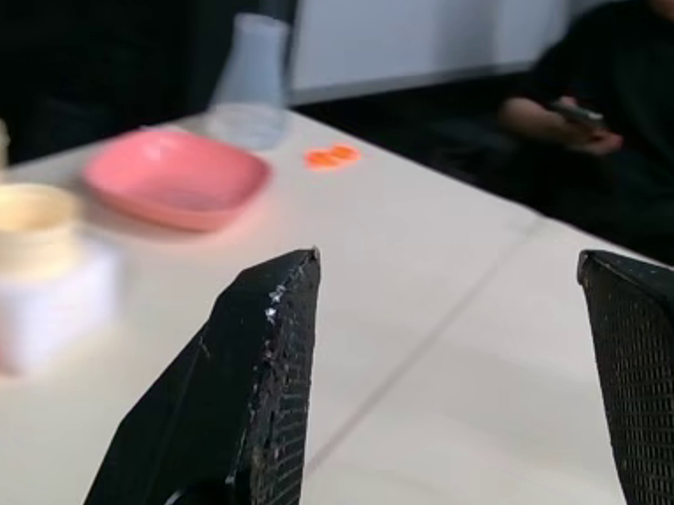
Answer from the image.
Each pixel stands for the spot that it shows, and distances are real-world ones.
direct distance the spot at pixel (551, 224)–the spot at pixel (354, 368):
361 millimeters
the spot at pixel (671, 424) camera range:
72 millimeters
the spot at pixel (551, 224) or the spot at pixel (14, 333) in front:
The spot at pixel (14, 333)
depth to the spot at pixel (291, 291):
85 millimeters
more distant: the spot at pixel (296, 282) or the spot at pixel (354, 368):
The spot at pixel (354, 368)
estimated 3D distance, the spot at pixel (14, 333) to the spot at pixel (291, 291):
374 millimeters
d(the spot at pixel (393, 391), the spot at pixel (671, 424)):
398 millimeters
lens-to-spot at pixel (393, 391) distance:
463 millimeters
